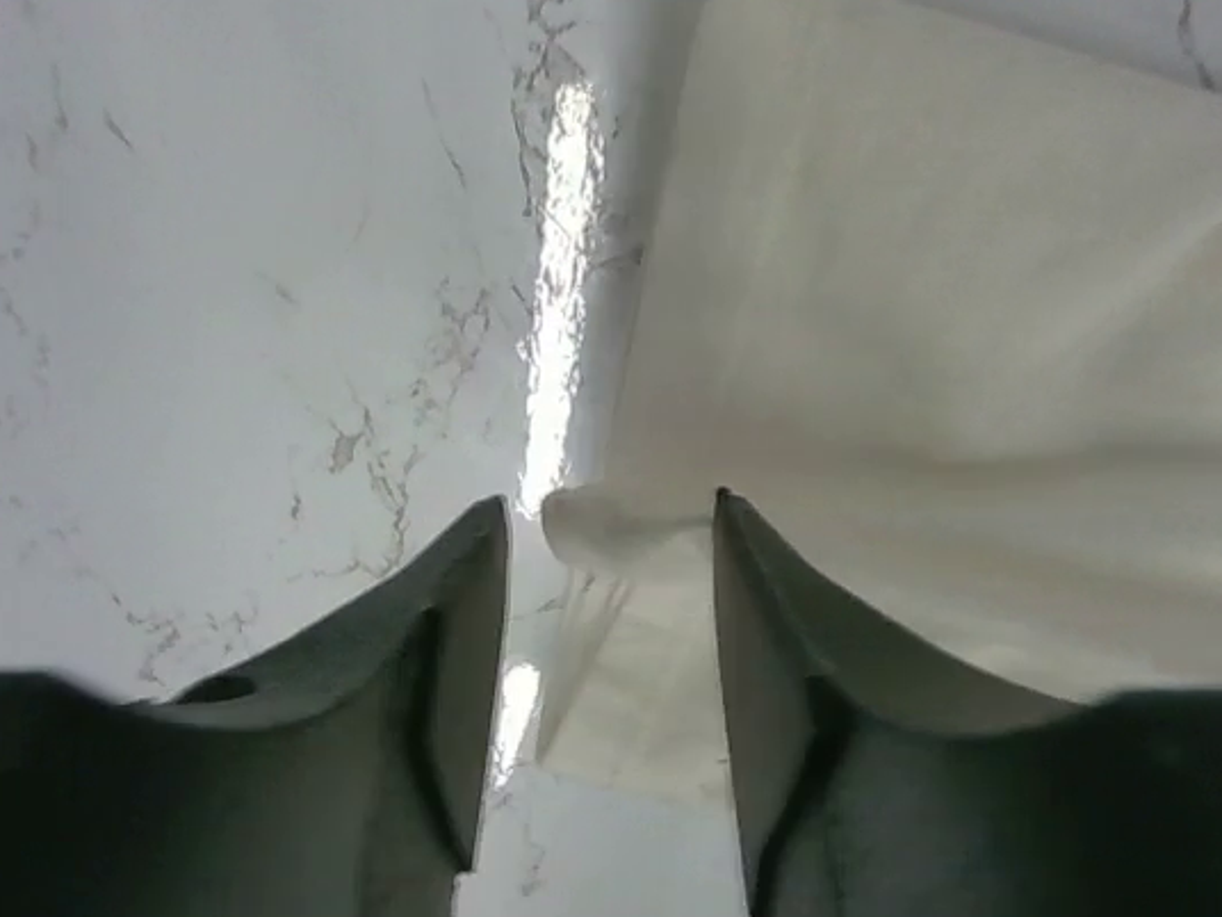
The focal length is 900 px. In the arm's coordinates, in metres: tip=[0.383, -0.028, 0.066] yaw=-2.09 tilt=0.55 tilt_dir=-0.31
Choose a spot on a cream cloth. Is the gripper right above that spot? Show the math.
Cream cloth: at (970, 313)
Spot straight below the gripper: (636, 424)
Gap right in the image ~ 0.064 m
Gap up in the image ~ 0.027 m
Image right, in the arm's axes = (cos(yaw), sin(yaw)) = (cos(-2.09), sin(-2.09)) = (-0.496, -0.868)
Image up, in the arm's axes = (-sin(yaw), cos(yaw)) = (0.868, -0.496)
Move = gap right * image right + gap up * image up = 0.064 * (-0.496, -0.868) + 0.027 * (0.868, -0.496) = (-0.008, -0.069) m
New position = tip + move = (0.383, -0.028) + (-0.008, -0.069) = (0.375, -0.097) m
Length of the move = sqrt((-0.008)**2 + (-0.069)**2) = 0.069 m
Lined up (within 0.02 m)? 0.069 >= 0.02, so no
